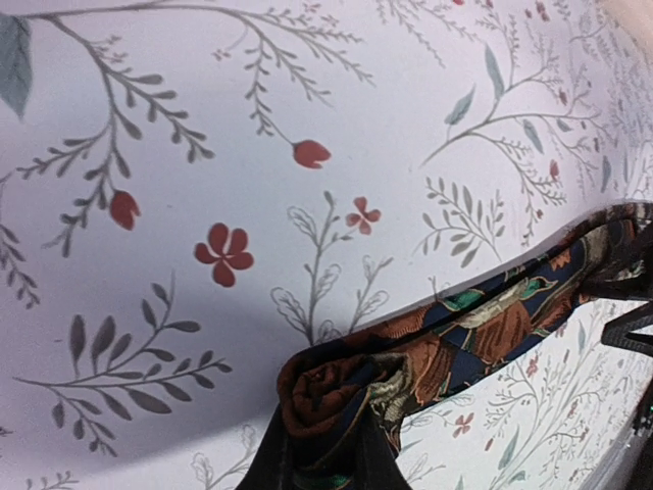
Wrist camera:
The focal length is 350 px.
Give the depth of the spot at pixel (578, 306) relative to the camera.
173 mm
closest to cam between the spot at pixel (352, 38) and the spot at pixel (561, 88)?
the spot at pixel (352, 38)
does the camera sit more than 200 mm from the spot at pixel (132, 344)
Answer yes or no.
no
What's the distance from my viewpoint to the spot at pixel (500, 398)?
154 mm
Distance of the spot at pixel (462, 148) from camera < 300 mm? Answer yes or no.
yes
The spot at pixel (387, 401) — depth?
101 mm
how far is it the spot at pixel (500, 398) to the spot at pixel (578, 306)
79 mm
